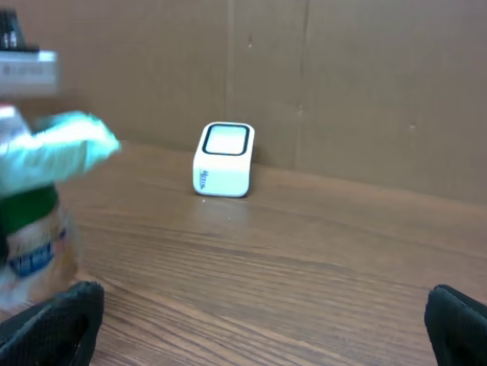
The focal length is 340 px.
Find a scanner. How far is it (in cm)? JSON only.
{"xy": [224, 160], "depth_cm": 52.8}
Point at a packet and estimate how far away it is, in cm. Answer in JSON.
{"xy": [49, 157], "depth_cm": 20.1}
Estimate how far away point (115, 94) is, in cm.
75.3
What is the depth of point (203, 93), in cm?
67.2
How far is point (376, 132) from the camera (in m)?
0.581
